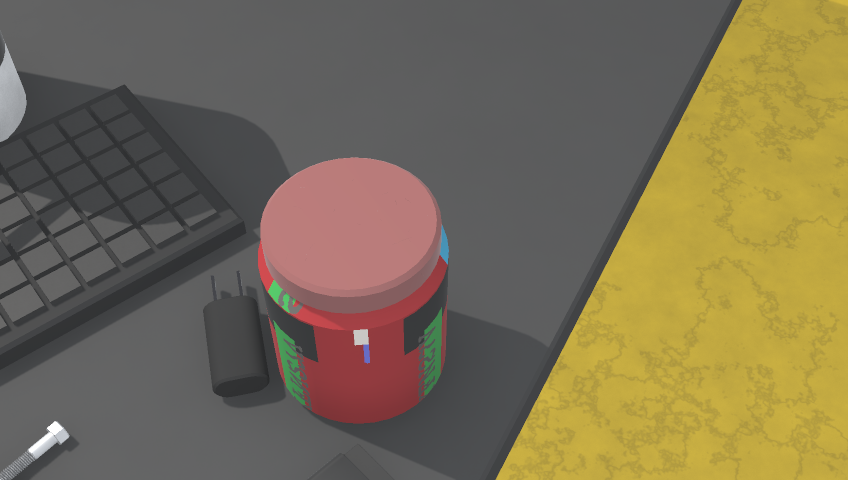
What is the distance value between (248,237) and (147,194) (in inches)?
2.23

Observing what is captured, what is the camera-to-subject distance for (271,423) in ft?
1.563

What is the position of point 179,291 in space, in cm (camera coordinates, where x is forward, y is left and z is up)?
(52.3, 12.3, -2.6)

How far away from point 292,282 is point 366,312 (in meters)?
0.032

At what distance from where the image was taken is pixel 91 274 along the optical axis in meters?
0.509

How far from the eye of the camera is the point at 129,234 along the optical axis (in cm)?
52.4

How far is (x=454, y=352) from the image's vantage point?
50.0cm

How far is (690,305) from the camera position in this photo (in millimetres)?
1478

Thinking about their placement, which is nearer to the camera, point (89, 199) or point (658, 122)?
point (89, 199)

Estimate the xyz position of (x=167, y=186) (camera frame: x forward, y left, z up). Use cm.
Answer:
(54.5, 13.4, 2.8)

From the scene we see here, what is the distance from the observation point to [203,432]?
0.473m

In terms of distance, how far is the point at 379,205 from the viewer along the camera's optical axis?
42.6 cm

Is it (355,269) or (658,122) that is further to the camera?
(658,122)

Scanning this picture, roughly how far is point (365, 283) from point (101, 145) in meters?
0.232

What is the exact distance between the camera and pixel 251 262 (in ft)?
1.754

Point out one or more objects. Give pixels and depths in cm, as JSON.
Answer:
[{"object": "jar", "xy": [355, 288], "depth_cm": 39.9}]

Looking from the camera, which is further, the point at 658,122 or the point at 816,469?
the point at 816,469

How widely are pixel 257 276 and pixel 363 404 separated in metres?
0.107
